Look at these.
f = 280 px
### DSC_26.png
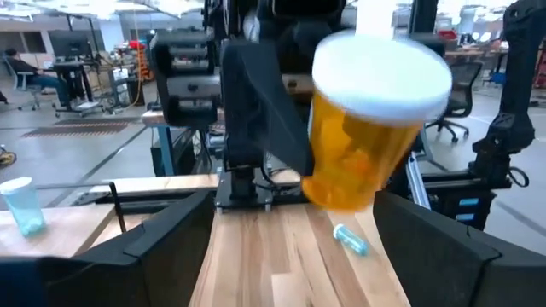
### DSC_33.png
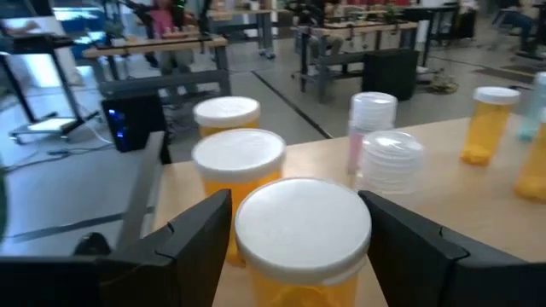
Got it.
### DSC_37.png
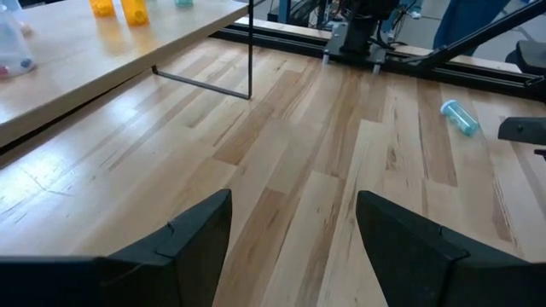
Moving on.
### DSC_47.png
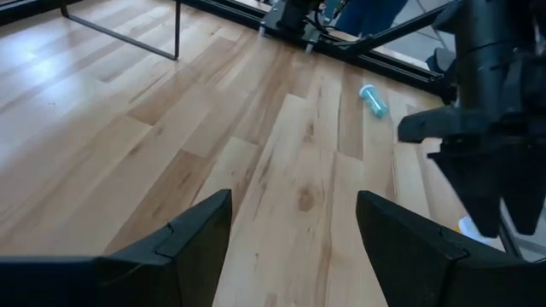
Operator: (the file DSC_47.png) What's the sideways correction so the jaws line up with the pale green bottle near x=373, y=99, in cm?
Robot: right: 16.1 cm
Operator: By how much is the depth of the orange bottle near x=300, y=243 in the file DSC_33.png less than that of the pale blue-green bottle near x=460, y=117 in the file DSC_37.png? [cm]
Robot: 35.0 cm
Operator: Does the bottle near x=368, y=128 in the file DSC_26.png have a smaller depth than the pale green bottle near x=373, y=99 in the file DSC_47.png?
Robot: yep
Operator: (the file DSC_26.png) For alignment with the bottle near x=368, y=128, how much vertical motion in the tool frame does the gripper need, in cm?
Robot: up: 3.4 cm
